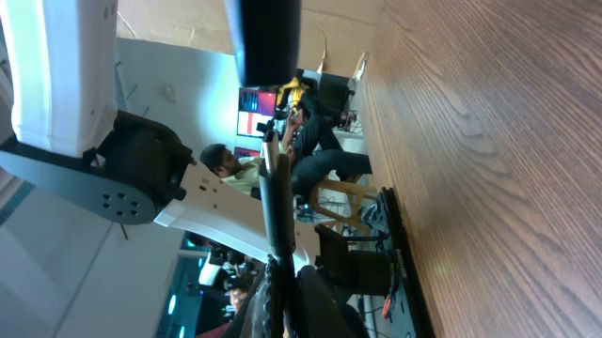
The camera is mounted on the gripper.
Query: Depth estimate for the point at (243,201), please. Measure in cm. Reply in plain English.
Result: The distance from the camera to the point at (243,201) is 35 cm.
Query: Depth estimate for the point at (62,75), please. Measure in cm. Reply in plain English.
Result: The distance from the camera to the point at (62,75) is 21 cm.
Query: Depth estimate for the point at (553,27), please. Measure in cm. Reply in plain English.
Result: The distance from the camera to the point at (553,27) is 26 cm.
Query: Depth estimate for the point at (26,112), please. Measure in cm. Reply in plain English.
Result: The distance from the camera to the point at (26,112) is 22 cm.
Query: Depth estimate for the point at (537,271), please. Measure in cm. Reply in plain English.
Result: The distance from the camera to the point at (537,271) is 24 cm.
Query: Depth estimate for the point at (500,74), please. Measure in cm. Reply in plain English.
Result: The distance from the camera to the point at (500,74) is 31 cm.
